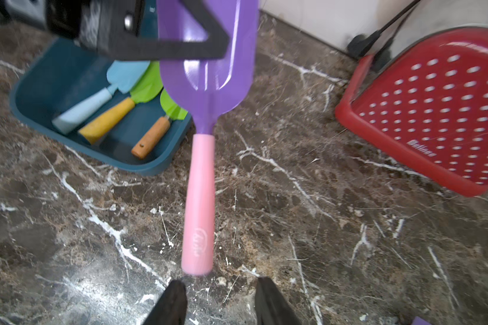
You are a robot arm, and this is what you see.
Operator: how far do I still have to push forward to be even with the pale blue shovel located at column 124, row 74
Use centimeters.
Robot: 34.2 cm forward.
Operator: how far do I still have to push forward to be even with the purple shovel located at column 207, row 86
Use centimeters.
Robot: 10.4 cm forward.
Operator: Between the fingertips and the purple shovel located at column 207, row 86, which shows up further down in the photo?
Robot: The fingertips are further down in the photo.
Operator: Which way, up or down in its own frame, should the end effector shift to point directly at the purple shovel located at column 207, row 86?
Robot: For pointing at the purple shovel located at column 207, row 86, the required vertical shift in the tool frame is up.
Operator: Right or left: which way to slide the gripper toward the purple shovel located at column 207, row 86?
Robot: Left!
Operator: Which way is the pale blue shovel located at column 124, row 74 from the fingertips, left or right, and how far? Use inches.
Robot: For the pale blue shovel located at column 124, row 74: 7.2 in to the left.
